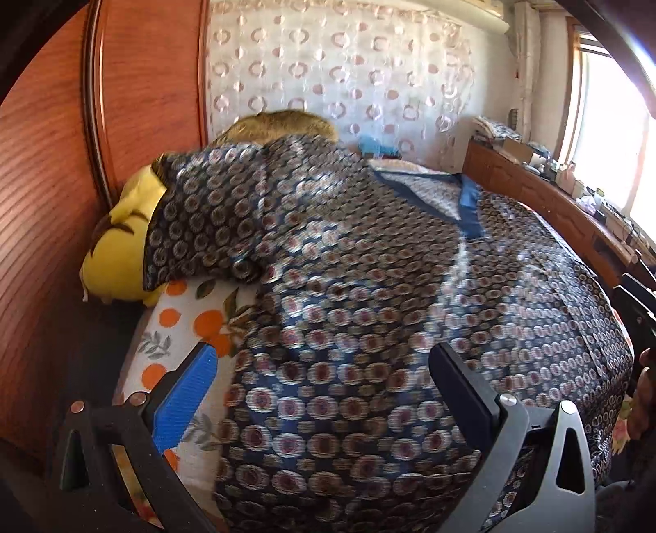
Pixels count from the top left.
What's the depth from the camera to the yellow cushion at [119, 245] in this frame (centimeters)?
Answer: 36.2 cm
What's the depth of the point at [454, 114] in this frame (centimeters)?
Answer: 159.5 cm
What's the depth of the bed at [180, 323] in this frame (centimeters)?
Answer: 16.5 cm
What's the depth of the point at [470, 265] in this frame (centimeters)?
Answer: 23.0 cm
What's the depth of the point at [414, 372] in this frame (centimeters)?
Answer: 14.0 cm
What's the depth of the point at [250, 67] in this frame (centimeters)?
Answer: 136.3 cm
